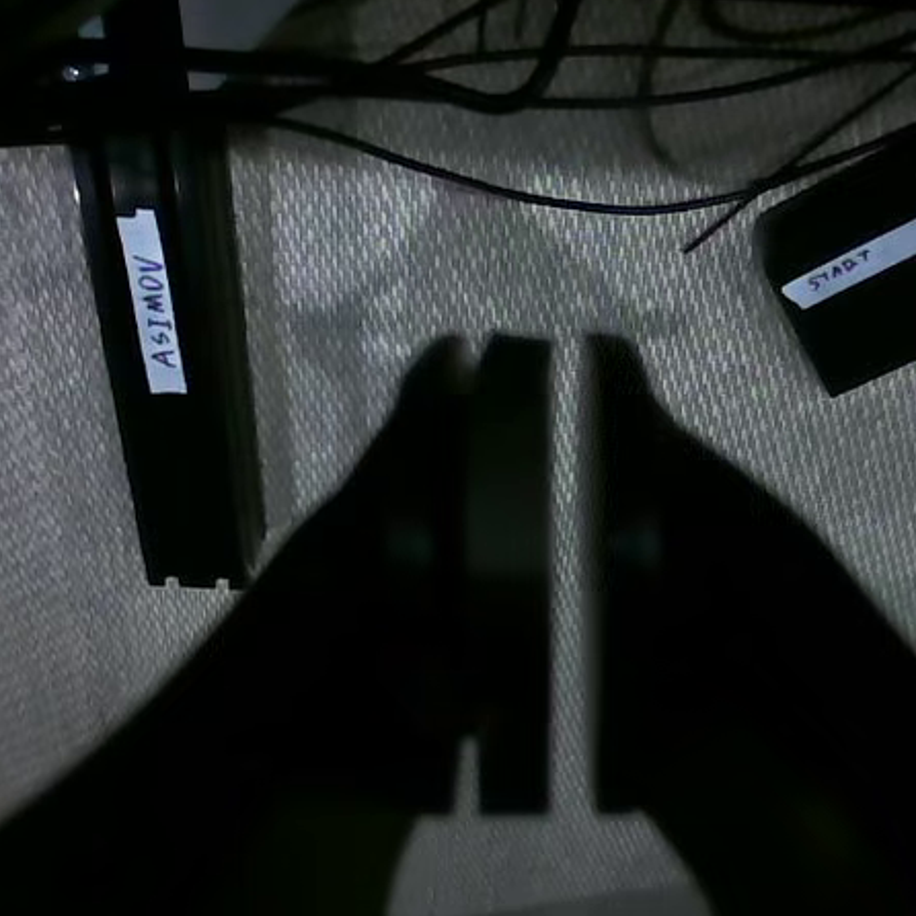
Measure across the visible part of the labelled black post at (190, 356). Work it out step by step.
Real size: about 7.2 cm
Endpoints: (107, 366), (246, 350)
Size in the image = sqrt((246 - 107)^2 + (366 - 350)^2) = 140 px
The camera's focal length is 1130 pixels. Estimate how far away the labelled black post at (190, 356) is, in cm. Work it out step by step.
Distance = focal length * real size / size in the image = 1130 * 7.2 / 140 = 58.1 cm
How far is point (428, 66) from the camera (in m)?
0.553
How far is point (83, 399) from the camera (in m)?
0.617
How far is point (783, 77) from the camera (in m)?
0.567
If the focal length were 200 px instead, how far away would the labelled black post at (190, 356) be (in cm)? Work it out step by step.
Distance = focal length * real size / size in the image = 200 * 7.2 / 140 = 10.3 cm
